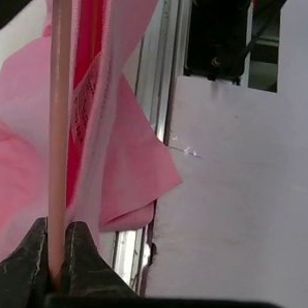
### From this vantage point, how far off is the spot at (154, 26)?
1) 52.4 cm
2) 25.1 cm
1

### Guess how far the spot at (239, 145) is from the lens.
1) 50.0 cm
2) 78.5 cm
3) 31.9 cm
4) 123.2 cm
1

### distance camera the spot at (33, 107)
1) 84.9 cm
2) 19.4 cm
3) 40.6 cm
3

